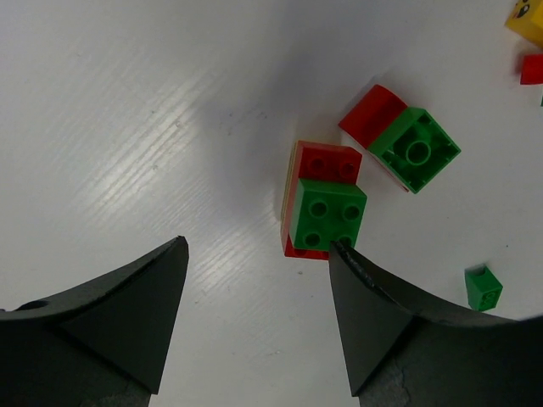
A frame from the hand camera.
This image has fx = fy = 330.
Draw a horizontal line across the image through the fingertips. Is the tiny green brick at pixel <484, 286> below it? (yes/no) yes
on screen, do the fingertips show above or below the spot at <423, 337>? above
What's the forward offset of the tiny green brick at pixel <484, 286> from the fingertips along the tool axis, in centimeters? 2.6 centimeters
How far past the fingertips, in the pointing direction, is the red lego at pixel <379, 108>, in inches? 3.0 inches
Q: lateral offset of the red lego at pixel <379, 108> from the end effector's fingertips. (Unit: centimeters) right by 6.5 centimeters
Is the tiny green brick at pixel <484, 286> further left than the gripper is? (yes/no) no
